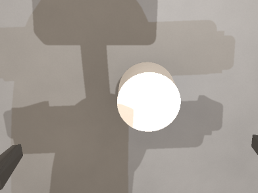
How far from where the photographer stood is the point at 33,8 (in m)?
0.194

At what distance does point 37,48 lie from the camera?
7.99 inches

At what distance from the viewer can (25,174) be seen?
0.778 feet

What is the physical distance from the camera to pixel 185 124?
22.2cm

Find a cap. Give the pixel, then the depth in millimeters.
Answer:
[148,97], 184 millimeters

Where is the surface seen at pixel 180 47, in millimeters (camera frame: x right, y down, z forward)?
(36, -34, 202)

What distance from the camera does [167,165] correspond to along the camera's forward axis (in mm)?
234

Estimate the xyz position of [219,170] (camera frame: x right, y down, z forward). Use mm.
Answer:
(73, 59, 235)

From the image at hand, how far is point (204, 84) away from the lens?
8.29 inches

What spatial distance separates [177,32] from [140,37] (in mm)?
26

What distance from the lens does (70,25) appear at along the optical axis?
0.648ft

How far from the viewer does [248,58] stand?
0.204 metres

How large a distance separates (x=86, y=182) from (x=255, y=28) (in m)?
0.174
